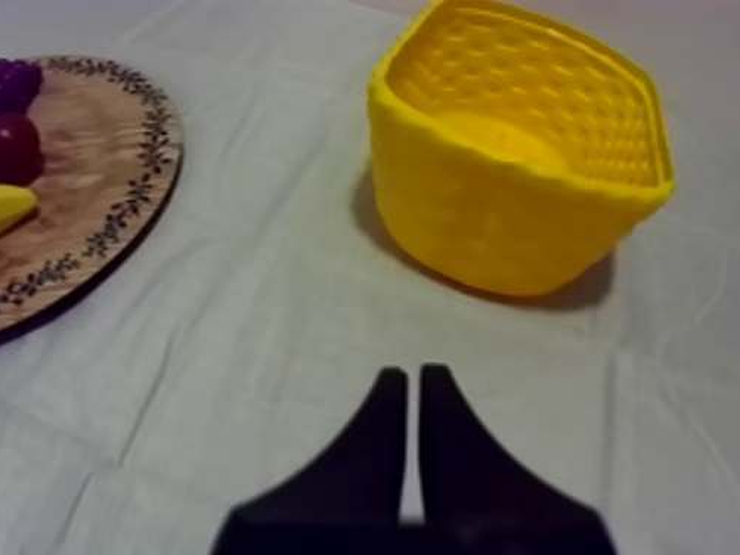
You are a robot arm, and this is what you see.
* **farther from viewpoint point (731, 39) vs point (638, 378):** Point (731, 39)
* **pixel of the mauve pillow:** Not in frame
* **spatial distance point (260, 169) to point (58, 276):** 16.0 cm
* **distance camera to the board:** 34.4 cm
